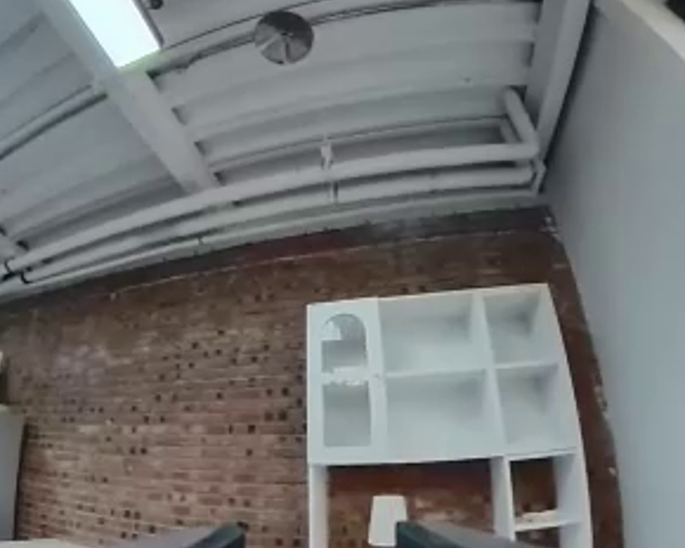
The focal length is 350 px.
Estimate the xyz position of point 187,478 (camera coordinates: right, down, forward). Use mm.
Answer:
(-793, 1020, 1520)

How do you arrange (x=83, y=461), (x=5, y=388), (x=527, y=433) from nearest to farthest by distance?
1. (x=527, y=433)
2. (x=83, y=461)
3. (x=5, y=388)

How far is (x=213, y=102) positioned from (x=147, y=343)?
143.6 cm

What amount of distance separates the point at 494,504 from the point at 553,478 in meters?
0.296

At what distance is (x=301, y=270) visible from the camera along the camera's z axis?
6.657ft

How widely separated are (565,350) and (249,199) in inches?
72.31

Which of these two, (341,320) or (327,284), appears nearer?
(341,320)

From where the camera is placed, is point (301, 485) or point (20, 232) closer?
point (301, 485)

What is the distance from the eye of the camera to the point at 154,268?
7.499ft

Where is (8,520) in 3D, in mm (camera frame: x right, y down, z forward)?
(-2193, 1492, 1398)

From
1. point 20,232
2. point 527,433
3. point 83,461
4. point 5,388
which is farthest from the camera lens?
point 20,232

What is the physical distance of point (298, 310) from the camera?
1.897 meters

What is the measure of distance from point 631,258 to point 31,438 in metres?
3.572

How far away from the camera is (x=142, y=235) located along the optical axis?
6.705ft

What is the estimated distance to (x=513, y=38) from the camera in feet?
5.032

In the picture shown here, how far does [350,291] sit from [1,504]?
2.628 meters

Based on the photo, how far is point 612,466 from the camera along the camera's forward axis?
1.232 meters

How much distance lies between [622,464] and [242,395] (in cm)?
184.1

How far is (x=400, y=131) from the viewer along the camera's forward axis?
6.671 ft

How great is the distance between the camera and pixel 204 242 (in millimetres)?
2101

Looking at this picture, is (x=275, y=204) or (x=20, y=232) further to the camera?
(x=20, y=232)

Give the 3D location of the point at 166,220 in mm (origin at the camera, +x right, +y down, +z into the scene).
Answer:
(-1059, -352, 2064)

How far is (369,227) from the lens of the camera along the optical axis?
6.884 ft
